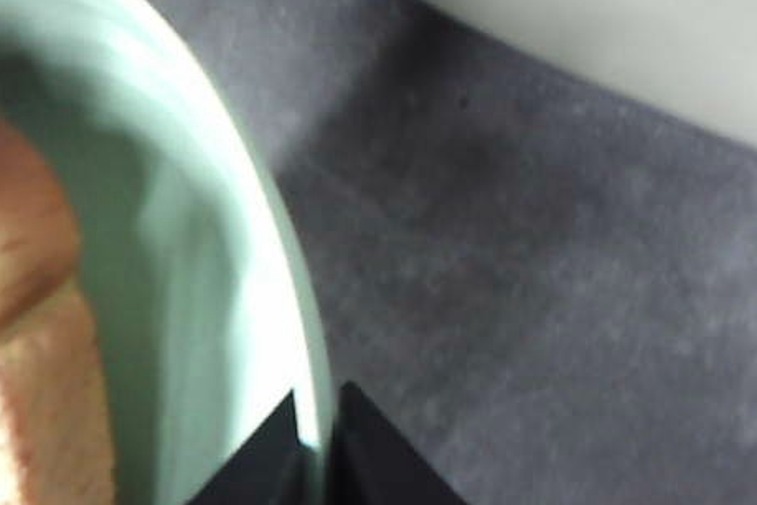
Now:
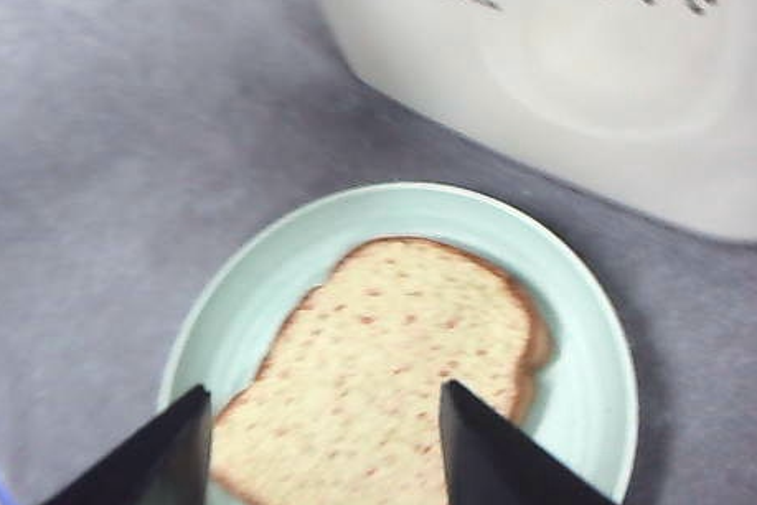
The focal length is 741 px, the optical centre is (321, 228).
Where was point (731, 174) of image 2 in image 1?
out of view
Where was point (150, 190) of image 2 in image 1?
hidden
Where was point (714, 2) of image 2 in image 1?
out of view
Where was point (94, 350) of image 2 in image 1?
hidden
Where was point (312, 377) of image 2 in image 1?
hidden
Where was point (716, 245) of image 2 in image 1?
out of view
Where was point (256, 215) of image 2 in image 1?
hidden
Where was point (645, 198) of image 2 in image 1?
[749, 126]
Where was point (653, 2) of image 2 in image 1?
out of view
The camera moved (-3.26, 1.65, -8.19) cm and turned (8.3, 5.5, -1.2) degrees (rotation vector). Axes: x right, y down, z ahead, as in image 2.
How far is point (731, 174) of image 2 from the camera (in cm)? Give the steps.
In image 1: out of view, so can't triangulate
Depth ≈ 25.4 cm
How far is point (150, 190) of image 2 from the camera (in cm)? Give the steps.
In image 1: hidden, so can't triangulate
Depth ≈ 43.9 cm
